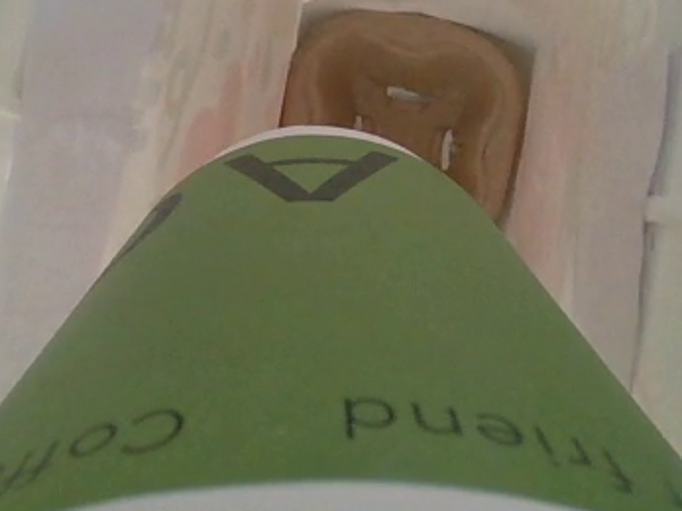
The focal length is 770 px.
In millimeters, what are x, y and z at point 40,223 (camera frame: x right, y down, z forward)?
(-64, -7, 161)

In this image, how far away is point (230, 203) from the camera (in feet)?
0.308

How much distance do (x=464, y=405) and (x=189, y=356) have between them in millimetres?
23

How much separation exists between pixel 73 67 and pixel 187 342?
0.112m

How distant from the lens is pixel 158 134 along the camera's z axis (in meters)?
0.200

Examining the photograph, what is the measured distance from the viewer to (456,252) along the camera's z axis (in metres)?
0.085

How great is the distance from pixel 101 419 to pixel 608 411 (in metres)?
0.042

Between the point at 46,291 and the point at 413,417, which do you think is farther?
the point at 46,291

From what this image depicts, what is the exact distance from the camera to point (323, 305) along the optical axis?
7.0 cm

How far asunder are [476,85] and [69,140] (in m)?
0.222

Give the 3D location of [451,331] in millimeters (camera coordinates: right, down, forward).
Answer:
(10, 7, 69)

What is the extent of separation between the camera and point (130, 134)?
187 mm

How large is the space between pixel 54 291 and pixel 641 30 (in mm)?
137

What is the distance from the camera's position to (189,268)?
0.262 feet

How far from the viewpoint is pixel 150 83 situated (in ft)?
0.625

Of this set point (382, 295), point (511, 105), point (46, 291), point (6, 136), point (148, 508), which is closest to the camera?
point (148, 508)

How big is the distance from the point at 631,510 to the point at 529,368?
1.5 cm

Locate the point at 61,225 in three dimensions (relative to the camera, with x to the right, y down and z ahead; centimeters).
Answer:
(-6.2, -0.7, 16.8)

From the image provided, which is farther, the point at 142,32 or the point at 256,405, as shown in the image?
the point at 142,32

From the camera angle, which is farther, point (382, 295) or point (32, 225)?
point (32, 225)

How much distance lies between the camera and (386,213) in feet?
0.294

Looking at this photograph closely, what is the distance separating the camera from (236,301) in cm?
7.1

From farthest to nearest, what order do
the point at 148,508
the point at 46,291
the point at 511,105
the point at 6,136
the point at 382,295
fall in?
the point at 511,105 > the point at 46,291 > the point at 6,136 > the point at 382,295 > the point at 148,508
